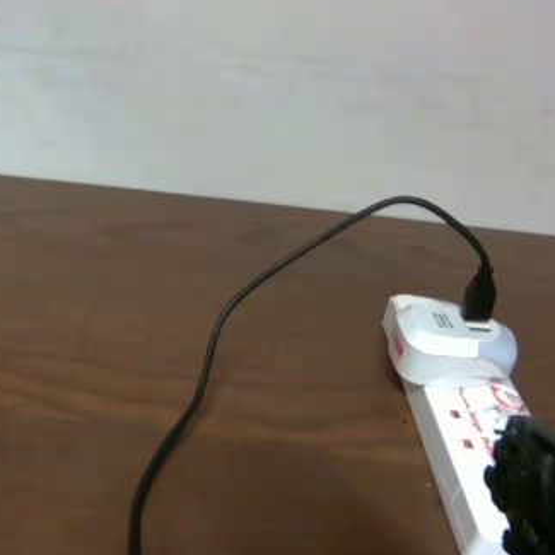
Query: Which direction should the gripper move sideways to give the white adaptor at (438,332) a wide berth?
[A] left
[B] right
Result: [A] left
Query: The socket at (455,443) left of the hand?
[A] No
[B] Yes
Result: [A] No
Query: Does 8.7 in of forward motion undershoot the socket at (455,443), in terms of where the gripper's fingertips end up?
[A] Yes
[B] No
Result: [B] No
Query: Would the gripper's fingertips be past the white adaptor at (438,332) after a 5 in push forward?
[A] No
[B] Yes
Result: [A] No
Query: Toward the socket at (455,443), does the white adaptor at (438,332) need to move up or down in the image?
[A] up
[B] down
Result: [B] down
